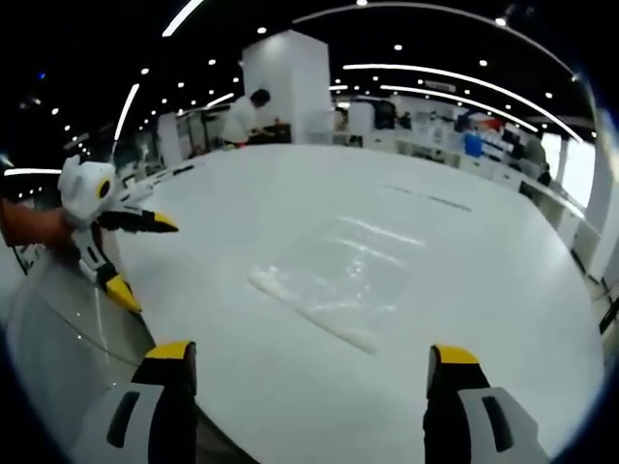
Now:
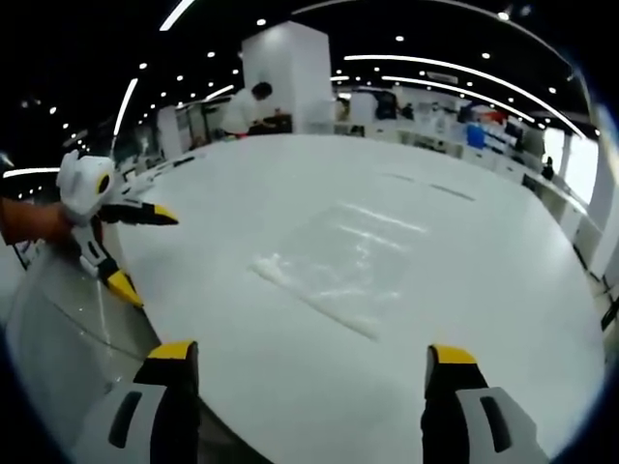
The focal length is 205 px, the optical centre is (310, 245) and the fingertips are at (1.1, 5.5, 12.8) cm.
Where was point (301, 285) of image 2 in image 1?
[297, 298]
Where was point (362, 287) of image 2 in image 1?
[358, 300]
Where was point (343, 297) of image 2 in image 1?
[340, 311]
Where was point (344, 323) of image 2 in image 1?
[340, 336]
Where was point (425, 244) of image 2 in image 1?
[422, 256]
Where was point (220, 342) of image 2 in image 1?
[217, 350]
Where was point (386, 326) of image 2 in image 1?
[382, 339]
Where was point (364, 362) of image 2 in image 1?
[360, 374]
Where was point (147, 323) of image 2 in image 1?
[145, 330]
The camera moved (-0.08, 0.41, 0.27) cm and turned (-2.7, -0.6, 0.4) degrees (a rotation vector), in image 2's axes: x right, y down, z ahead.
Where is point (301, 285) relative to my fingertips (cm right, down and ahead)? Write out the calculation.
In image 1: (297, 298)
Lens distortion: small
With the camera's turn undone = (297, 298) rotated by (2.7, 0.6, -0.4) degrees = (300, 288)
Parallax in y = 288 - 285 = 3 px, too small to triangulate
Estimated depth ≈ 21.9 cm
Right of the camera = (x - centre x) * depth / focal length = (301 - 310) * 21.9 / 205 = -1.0 cm
Down from the camera = (y - centre y) * depth / focal length = (285 - 245) * 21.9 / 205 = 4.3 cm
From the fingertips = (right, down, depth) - fingertips = (-1.0, 4.3, 21.9) - (1.1, 5.5, 12.8) = (-2.1, -1.2, 9.1) cm
Between the fingers? no
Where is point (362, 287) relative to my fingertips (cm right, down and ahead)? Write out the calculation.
In image 1: (358, 300)
Lens distortion: small
With the camera's turn undone = (358, 300) rotated by (2.7, 0.6, -0.4) degrees = (360, 290)
Parallax in y = 290 - 287 = 3 px, too small to triangulate
Estimated depth ≈ 21.1 cm
Right of the camera ≈ 5.6 cm
Down from the camera ≈ 4.5 cm
From the fingertips = (right, down, depth) - fingertips = (5.6, 4.5, 21.1) - (1.1, 5.5, 12.8) = (4.5, -1.0, 8.3) cm
Between the fingers? no
